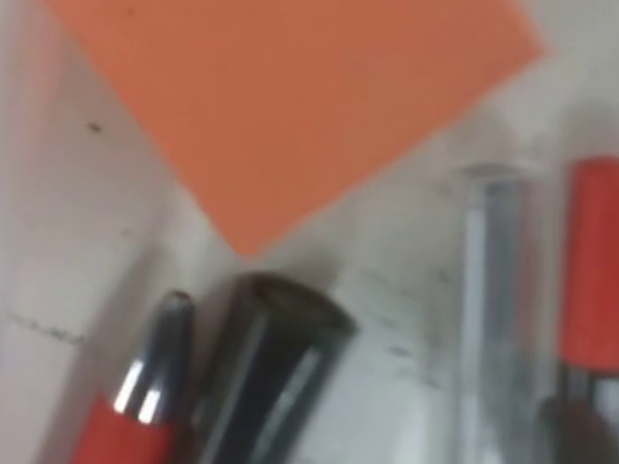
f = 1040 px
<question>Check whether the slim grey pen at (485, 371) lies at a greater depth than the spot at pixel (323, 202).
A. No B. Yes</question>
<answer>B</answer>
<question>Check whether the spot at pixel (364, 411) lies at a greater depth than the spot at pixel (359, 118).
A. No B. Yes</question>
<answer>B</answer>
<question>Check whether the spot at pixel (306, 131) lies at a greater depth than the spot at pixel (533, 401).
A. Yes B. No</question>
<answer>B</answer>
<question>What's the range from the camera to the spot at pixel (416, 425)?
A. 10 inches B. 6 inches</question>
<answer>B</answer>
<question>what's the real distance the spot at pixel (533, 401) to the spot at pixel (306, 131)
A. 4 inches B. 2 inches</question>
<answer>B</answer>
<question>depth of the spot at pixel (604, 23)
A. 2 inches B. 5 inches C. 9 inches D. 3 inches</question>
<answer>B</answer>
